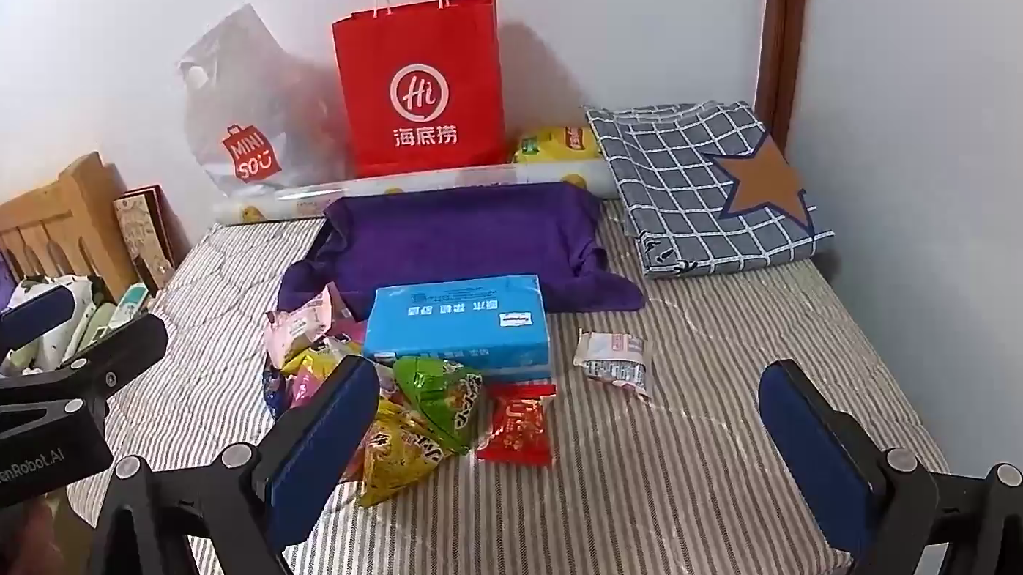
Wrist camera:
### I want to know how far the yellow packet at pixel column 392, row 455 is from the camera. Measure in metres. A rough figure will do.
around 0.28 metres

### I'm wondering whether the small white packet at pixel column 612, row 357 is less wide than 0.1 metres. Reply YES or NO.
YES

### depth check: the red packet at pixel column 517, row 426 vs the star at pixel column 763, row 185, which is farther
the star

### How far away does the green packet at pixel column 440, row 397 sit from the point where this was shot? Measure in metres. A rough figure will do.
around 0.30 metres

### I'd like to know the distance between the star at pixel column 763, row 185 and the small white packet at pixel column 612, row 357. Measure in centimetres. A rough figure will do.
around 34 centimetres

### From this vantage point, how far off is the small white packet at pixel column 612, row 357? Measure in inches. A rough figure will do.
around 15 inches

